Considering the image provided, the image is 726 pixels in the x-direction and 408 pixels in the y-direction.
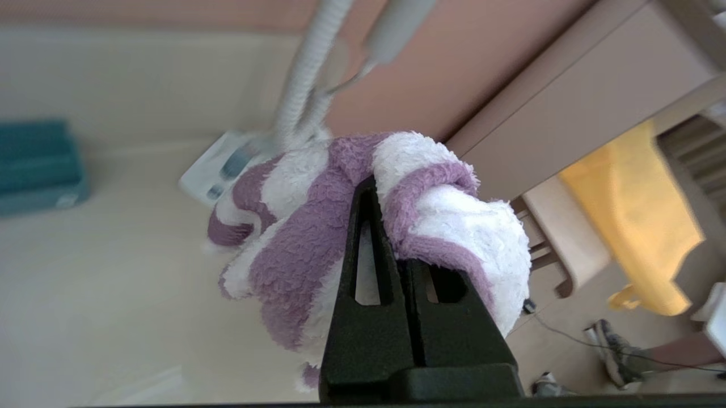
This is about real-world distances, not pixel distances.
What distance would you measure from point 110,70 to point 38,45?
1.53 inches

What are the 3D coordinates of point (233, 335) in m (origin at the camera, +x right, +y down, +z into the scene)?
(-0.122, 0.120, 0.336)

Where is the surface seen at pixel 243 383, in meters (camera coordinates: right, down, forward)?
(-0.107, 0.157, 0.321)

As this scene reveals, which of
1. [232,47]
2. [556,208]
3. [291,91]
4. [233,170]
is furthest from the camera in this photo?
[556,208]

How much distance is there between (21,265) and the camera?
0.971 ft

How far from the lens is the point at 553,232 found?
67.0 cm

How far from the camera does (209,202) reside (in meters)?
0.39

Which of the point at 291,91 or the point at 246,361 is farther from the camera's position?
the point at 246,361

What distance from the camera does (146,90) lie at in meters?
0.28

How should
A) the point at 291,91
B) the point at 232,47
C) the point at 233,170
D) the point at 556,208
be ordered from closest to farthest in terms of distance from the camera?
the point at 291,91 < the point at 232,47 < the point at 233,170 < the point at 556,208

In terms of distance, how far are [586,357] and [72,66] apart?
2017 millimetres

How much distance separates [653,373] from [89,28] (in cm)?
213.2

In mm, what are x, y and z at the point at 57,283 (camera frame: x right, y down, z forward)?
(-256, 64, 301)

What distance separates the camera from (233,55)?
0.29 metres

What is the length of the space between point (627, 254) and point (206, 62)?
2.609 feet

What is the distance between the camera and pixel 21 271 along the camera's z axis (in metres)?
0.29

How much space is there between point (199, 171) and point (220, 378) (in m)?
0.20

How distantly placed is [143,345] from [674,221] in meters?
0.99

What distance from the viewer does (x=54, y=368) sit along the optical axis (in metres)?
0.28

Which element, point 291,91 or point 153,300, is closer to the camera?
point 291,91

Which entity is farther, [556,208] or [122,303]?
[556,208]

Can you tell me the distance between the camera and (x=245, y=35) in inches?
10.97

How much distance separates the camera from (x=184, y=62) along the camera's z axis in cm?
27.4
